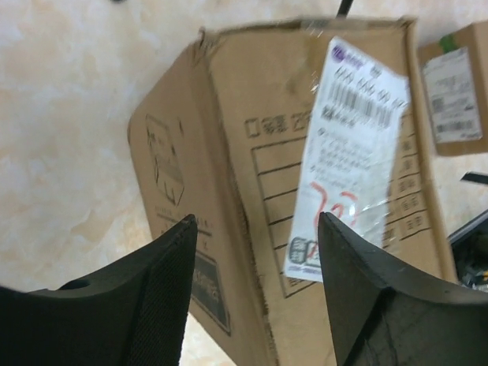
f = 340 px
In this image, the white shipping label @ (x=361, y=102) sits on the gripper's right.
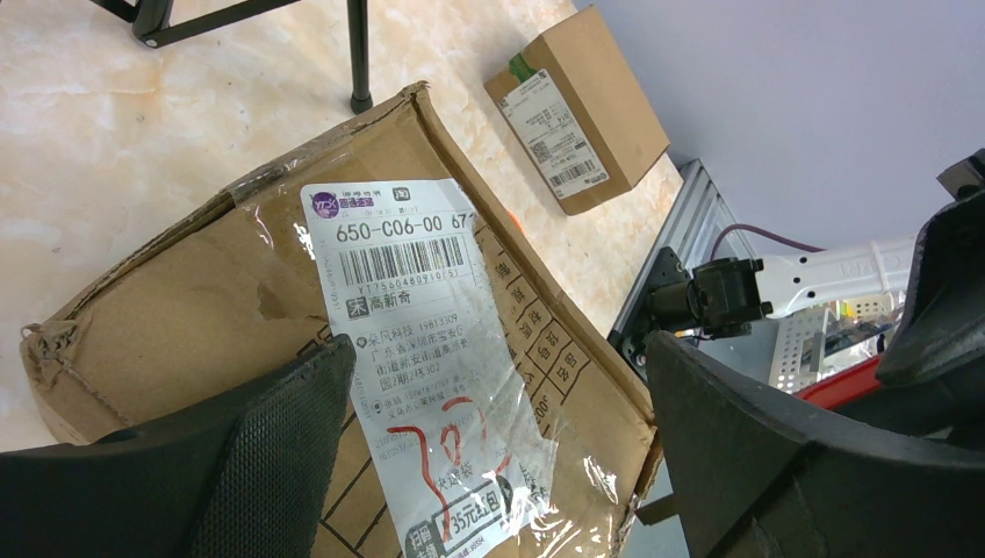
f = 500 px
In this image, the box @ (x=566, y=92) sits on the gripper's right.
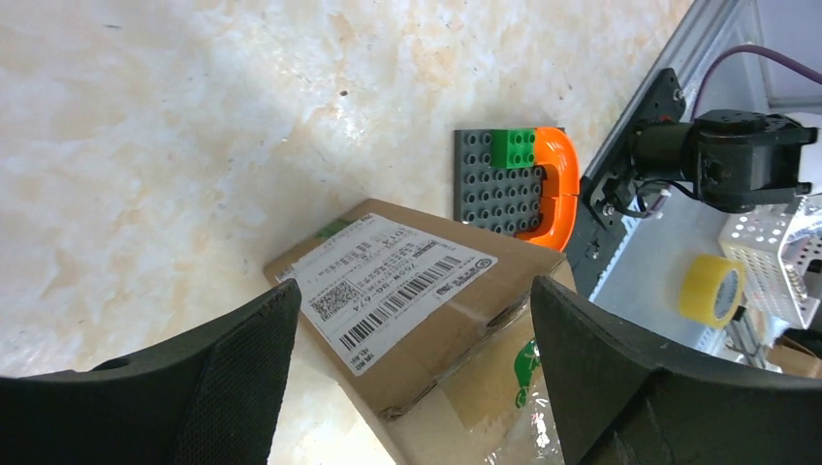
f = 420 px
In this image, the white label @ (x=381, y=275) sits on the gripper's left.
